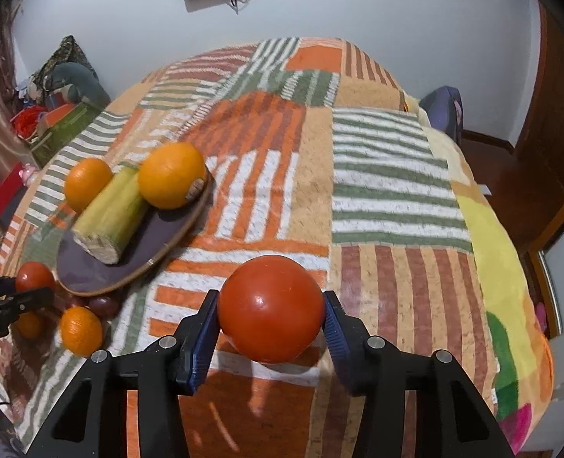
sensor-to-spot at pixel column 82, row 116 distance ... 99.6cm
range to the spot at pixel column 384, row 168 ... 19.9cm
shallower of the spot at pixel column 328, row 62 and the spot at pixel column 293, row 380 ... The spot at pixel column 293, row 380
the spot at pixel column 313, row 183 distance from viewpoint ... 19.6cm
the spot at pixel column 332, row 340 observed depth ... 8.9cm
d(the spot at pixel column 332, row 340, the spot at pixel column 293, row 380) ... 4.7cm
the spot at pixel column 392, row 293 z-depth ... 13.3cm
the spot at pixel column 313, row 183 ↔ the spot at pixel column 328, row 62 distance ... 40.3cm
